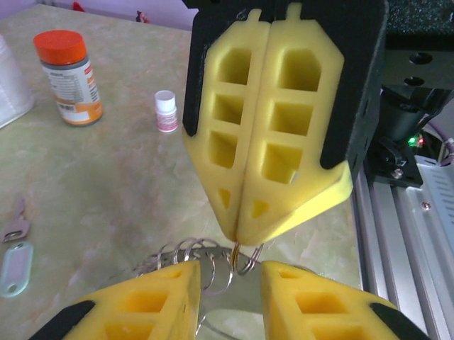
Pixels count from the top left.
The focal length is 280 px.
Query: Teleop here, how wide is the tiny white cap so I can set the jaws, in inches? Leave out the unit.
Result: 1.0
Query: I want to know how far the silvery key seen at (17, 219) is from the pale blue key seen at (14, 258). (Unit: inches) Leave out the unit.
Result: 1.7
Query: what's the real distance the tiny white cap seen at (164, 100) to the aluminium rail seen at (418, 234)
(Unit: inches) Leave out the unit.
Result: 13.3
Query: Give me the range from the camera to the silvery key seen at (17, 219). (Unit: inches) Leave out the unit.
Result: 10.8
